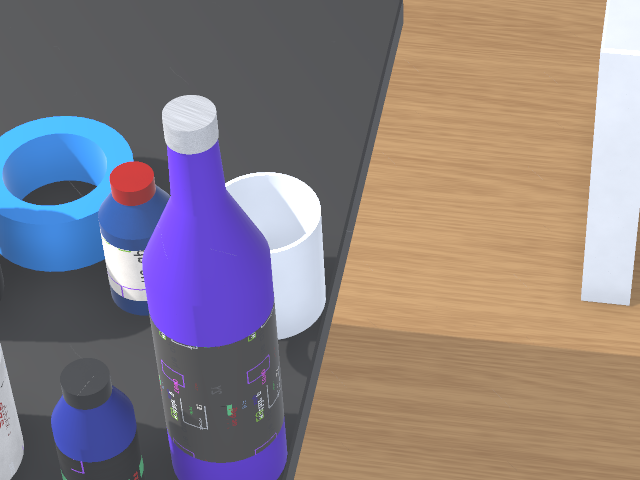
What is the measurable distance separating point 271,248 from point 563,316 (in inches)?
46.95

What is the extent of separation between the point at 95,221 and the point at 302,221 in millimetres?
149

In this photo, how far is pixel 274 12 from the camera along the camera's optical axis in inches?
63.50

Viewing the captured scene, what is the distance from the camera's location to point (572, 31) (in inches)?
115.77

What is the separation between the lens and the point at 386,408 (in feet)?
8.023

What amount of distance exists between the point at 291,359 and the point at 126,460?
17.7 cm

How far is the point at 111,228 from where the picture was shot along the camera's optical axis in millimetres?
1332

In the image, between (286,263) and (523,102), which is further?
(523,102)

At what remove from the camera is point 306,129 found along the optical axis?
151.2cm

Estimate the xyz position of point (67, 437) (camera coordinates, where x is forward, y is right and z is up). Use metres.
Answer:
(1.192, -0.153, -0.120)

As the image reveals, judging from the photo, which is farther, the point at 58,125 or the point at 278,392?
the point at 58,125

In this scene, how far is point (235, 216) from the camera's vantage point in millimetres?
1127

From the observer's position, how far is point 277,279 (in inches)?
51.92

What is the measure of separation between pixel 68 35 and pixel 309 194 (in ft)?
1.167

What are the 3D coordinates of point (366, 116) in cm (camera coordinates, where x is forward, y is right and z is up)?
(151.9, 3.6, 9.5)

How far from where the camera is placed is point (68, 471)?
1.216 metres
